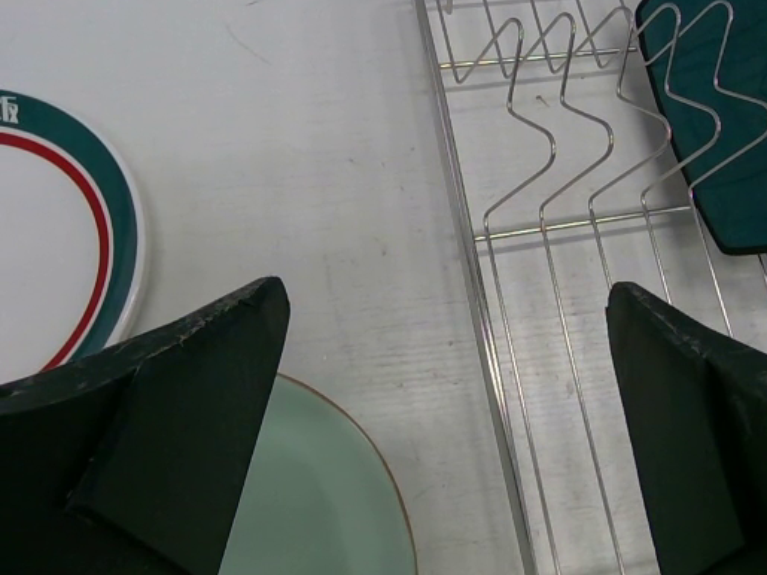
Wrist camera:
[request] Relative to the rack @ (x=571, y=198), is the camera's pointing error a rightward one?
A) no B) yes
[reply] A
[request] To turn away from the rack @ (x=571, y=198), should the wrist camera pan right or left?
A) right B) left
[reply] B
